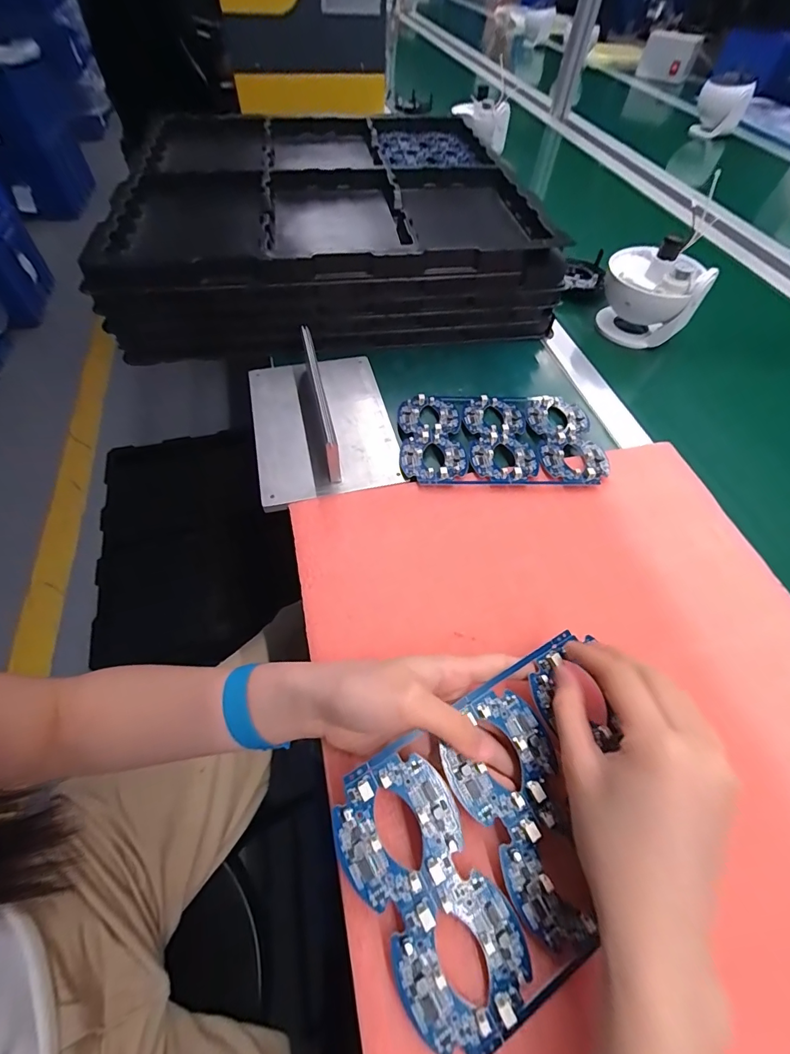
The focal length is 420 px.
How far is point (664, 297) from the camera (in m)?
0.500
